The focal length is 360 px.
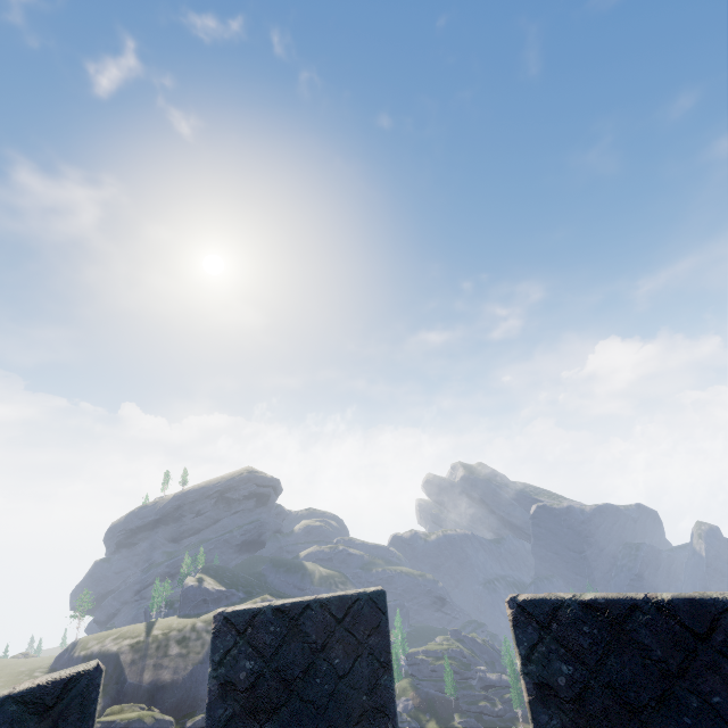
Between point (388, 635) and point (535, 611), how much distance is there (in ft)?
4.32

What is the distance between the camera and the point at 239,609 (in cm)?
275

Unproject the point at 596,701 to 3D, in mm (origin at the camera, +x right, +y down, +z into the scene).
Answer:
(1257, 1822, 1967)

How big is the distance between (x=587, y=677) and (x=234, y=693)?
226 cm

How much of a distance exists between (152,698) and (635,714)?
364 feet

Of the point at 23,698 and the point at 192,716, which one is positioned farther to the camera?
the point at 192,716

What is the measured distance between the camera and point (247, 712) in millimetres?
2508

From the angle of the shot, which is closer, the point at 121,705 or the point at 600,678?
the point at 600,678

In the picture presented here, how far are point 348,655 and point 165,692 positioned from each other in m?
109

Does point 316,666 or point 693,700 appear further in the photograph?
point 316,666

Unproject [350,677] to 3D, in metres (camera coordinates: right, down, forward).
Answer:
(-0.10, 2.37, 2.75)

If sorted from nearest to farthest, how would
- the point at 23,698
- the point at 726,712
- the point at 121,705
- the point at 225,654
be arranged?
1. the point at 23,698
2. the point at 726,712
3. the point at 225,654
4. the point at 121,705

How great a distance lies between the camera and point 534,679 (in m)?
2.12

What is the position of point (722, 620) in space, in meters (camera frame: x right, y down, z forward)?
(1.82, 1.30, 1.85)

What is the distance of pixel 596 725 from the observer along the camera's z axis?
1938 mm

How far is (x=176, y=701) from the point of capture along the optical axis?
253 ft

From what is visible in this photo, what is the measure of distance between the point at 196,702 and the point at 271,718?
109759mm

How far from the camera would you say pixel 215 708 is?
2471 millimetres

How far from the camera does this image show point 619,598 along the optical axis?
81.4 inches

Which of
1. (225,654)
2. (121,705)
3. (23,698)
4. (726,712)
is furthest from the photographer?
(121,705)

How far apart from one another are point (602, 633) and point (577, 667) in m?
0.24

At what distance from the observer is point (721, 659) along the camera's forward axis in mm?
1807

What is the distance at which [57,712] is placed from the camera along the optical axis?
1521mm
